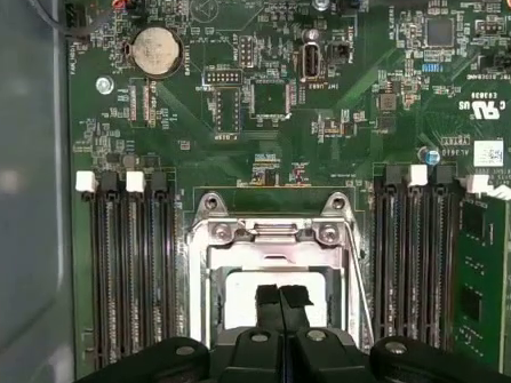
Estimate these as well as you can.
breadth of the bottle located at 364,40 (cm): No bottle in this image.
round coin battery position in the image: 156,49
